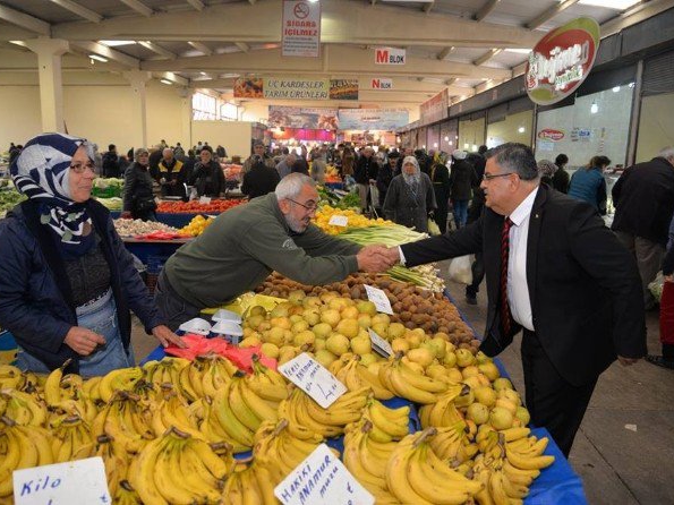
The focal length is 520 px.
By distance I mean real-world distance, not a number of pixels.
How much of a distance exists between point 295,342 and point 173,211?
7.35 metres

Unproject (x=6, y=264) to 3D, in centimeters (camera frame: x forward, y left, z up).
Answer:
(224, 139, -5)

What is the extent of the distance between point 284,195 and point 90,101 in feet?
83.4

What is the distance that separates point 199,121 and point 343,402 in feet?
70.5

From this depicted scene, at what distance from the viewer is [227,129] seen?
22033 millimetres

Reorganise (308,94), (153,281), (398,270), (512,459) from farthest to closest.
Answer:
(308,94) > (153,281) > (398,270) > (512,459)

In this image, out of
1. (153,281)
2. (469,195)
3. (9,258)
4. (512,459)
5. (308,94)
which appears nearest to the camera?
(512,459)

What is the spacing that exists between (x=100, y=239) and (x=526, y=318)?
212 centimetres

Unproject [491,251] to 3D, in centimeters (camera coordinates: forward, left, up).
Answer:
(264, -78, 0)

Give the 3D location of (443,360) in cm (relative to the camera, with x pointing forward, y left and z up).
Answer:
(253, -52, -53)

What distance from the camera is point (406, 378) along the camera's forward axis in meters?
2.06

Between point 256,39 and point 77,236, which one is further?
point 256,39

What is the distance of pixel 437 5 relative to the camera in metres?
13.1

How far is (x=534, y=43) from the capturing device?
13.2 meters

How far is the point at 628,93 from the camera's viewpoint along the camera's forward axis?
9081 mm

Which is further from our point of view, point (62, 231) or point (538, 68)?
point (538, 68)

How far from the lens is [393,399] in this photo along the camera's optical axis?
7.17 ft

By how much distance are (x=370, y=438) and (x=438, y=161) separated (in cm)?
1119

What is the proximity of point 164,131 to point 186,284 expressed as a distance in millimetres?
24915

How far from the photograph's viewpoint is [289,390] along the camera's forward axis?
1.81 m

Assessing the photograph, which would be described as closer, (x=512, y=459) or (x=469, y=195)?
(x=512, y=459)

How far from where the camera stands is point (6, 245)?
2.25 m

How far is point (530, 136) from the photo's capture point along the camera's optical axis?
13.8m
